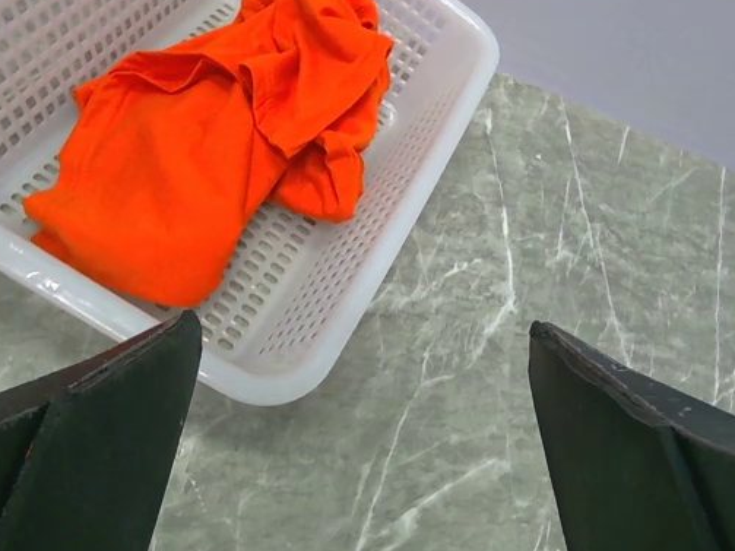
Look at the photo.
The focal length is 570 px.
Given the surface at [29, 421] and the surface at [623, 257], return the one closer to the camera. the surface at [29, 421]
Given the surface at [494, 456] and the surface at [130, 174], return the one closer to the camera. the surface at [130, 174]
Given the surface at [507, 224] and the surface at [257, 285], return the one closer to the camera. the surface at [257, 285]
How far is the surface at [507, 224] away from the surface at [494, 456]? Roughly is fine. around 20 cm
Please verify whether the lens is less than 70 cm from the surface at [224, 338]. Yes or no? yes
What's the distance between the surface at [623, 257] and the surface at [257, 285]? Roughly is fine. around 36 cm
